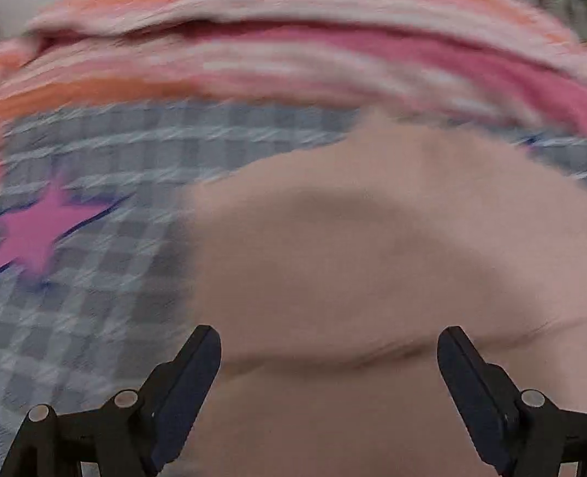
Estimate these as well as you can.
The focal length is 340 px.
Point to a grey checked blanket.
Answer: (x=78, y=343)
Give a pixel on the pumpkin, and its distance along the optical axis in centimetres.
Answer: I can't tell, because I don't see any pumpkin.
